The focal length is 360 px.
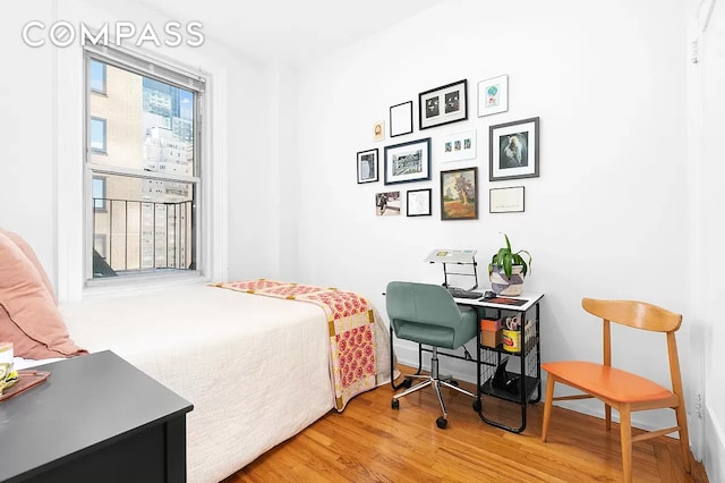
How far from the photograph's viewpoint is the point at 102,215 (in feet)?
9.30

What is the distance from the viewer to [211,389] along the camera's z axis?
1651mm

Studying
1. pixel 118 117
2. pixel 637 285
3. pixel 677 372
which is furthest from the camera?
pixel 118 117

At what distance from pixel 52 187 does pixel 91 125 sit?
580mm

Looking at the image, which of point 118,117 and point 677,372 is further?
point 118,117

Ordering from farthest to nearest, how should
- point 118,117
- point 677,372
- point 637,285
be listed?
1. point 118,117
2. point 637,285
3. point 677,372

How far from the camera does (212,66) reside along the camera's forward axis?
3.29 m

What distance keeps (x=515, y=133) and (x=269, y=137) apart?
2426mm

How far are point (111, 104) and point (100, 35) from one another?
0.48 metres

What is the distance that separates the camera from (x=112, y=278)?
2840 mm

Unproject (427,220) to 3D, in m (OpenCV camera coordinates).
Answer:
(0.52, -0.17, 2.94)

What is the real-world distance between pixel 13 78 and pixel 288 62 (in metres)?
2.20

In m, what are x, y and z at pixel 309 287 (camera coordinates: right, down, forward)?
(-0.42, 0.37, 2.91)

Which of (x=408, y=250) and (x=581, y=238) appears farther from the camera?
(x=408, y=250)

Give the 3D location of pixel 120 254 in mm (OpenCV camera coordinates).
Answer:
(-1966, 106, 2963)

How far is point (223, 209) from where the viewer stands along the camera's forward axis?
11.1 feet

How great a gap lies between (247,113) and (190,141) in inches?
23.8

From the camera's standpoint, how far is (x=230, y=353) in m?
1.75

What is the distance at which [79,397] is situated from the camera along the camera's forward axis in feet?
2.78

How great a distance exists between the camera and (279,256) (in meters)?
3.70

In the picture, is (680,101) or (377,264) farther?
(377,264)

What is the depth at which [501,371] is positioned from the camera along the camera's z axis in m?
2.34

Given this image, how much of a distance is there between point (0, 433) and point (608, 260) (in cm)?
262
